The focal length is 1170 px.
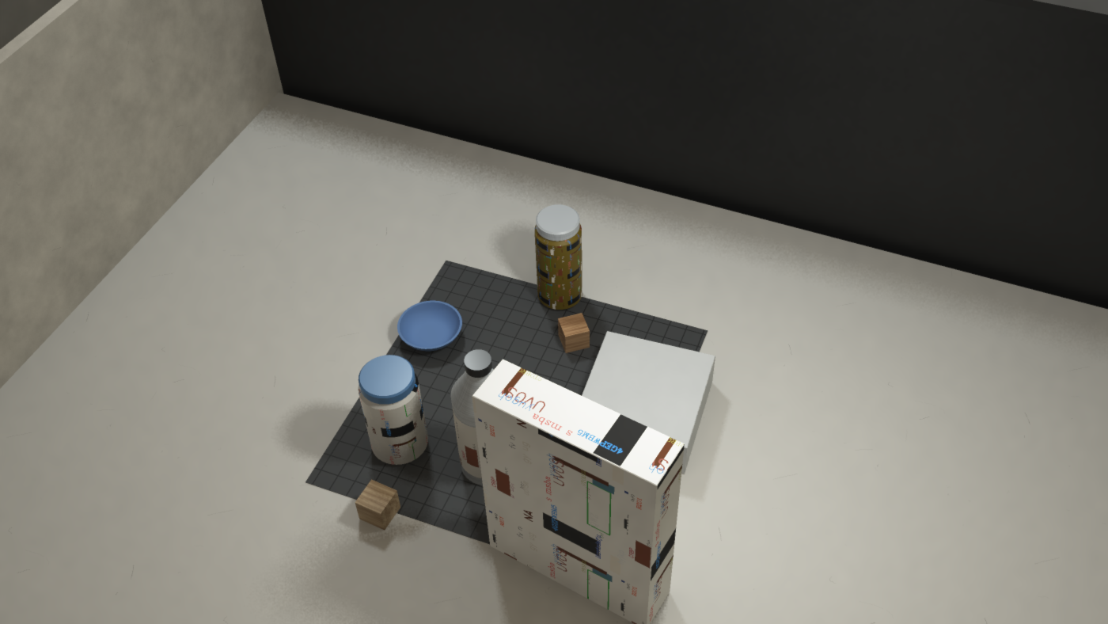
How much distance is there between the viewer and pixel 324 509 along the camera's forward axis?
1.389 metres

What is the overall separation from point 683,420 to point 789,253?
383 mm

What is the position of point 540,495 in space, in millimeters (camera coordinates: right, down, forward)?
(-13, 188, 1200)

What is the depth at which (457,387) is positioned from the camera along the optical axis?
4.319 feet

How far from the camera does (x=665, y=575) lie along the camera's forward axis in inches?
49.32

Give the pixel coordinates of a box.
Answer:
(578, 491)

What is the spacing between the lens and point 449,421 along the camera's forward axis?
147.2 centimetres

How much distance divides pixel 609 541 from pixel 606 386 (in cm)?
28.7

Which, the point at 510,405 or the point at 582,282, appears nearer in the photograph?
the point at 510,405

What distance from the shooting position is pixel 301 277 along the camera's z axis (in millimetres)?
1651

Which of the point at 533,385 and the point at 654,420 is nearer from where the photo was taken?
the point at 533,385

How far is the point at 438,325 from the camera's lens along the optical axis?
157.7cm

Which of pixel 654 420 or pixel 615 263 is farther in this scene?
pixel 615 263

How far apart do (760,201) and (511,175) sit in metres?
0.379

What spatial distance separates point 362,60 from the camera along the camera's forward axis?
1828 millimetres

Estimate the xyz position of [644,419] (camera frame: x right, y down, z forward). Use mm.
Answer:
(109, 129, 1400)

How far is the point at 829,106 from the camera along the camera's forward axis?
154.0 cm

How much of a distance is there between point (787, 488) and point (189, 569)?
705 mm

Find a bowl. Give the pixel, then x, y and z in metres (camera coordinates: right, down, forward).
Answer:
(430, 325), at (-0.167, 0.019, 1.576)
